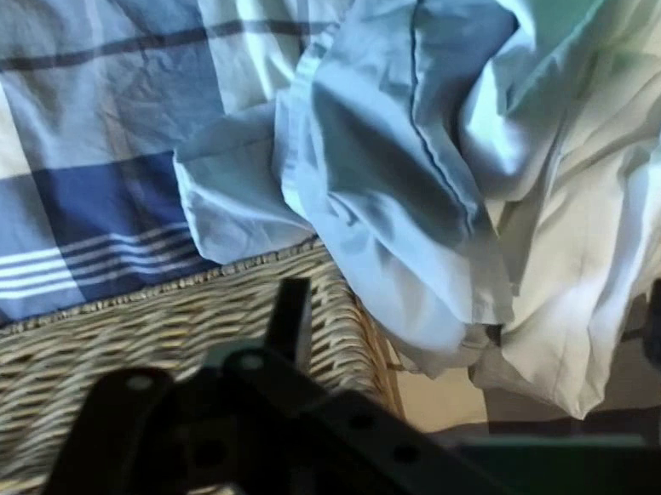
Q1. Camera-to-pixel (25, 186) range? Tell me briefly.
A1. Measured from the camera, pixel (25, 186) is 0.478 m away.

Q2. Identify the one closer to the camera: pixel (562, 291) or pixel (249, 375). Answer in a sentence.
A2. Between pixel (562, 291) and pixel (249, 375), the lens is nearest to pixel (249, 375).

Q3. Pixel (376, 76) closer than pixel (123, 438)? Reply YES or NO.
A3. NO

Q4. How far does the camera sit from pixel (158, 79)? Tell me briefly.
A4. The camera depth at pixel (158, 79) is 0.453 m.

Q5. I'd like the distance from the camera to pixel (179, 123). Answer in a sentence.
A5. The distance from the camera to pixel (179, 123) comes out to 0.463 m.

